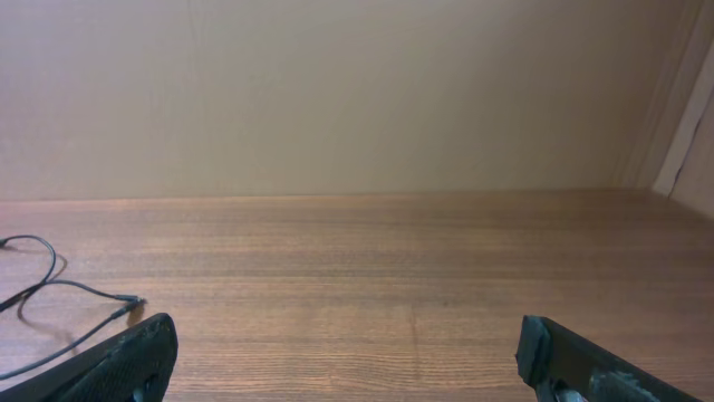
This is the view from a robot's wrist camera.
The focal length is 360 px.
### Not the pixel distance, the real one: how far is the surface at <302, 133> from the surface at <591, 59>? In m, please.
Straight line: 0.464 m.

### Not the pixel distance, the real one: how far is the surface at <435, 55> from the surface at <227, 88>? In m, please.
Straight line: 0.324 m.

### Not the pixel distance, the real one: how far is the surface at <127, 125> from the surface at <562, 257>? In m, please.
Straight line: 0.671 m.

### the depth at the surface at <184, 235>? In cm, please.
I'd estimate 51.6 cm.

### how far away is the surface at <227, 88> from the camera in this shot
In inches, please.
Somewhere near 22.1 in.

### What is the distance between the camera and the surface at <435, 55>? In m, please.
Roughly 0.546 m.

